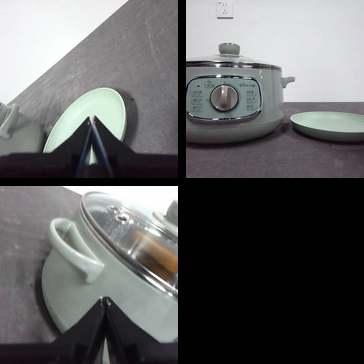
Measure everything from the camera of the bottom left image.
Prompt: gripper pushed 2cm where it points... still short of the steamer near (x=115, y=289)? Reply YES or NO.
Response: YES

